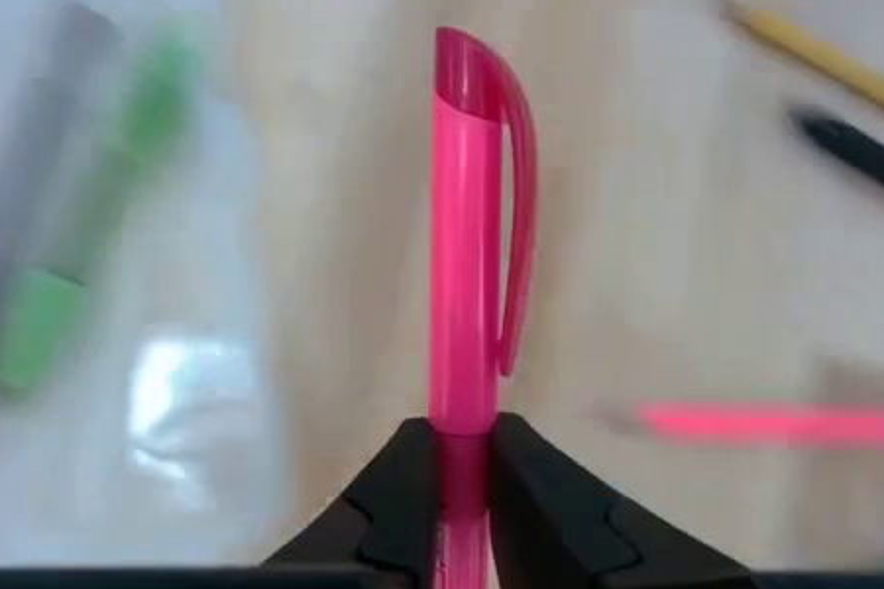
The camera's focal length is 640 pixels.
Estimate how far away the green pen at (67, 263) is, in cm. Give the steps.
Real size ≈ 12.2 cm
Edges: (0, 384), (189, 47)
Size in pixels = √((189 − 0)² + (384 − 47)²) = 386 px
Distance = focal length × real size ÷ size in pixels = 640 × 12.2 ÷ 386 = 20.2 cm
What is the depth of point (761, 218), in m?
0.211
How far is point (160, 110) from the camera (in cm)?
20.1
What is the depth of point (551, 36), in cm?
21.6
